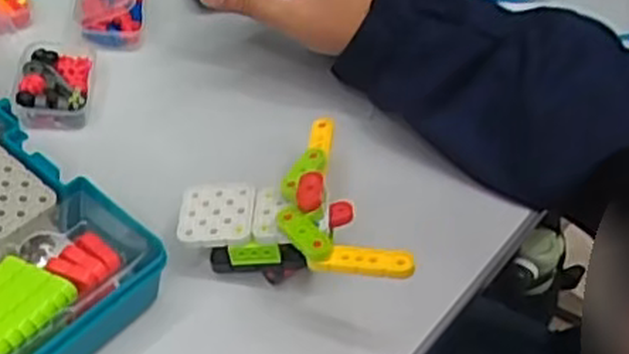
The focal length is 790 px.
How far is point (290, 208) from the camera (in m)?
0.37
